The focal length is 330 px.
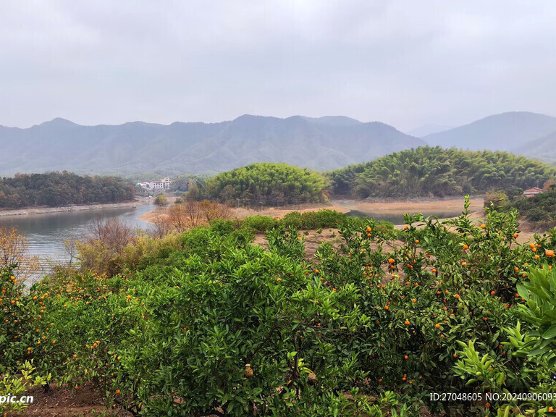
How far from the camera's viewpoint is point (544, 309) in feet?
4.07

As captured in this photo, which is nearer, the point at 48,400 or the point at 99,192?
the point at 48,400

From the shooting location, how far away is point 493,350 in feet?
6.80

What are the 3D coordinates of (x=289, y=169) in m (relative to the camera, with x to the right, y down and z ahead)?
(2.04, -7.51, 63.40)

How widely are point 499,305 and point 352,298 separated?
0.88 metres

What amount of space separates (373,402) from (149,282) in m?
3.89

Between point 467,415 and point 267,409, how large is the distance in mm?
1287

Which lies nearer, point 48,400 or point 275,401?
point 275,401

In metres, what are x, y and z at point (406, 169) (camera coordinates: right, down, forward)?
(25.34, -7.73, 68.45)

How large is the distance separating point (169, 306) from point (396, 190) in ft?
229

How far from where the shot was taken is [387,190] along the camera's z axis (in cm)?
6781

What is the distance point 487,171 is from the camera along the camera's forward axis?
66445 mm

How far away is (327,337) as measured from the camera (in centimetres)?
237

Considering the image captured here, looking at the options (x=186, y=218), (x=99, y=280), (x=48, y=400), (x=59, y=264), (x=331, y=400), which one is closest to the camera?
(x=331, y=400)

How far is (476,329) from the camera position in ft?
7.30

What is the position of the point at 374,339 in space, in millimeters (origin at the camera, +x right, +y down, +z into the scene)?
(683, 943, 2439)

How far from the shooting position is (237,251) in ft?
7.13

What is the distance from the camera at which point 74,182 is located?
74615 mm

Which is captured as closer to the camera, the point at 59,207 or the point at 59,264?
the point at 59,264

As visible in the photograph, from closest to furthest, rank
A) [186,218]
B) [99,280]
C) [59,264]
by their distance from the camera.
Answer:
[99,280], [59,264], [186,218]

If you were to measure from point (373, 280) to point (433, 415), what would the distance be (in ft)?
3.24

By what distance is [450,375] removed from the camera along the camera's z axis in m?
2.24

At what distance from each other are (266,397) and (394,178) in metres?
68.8
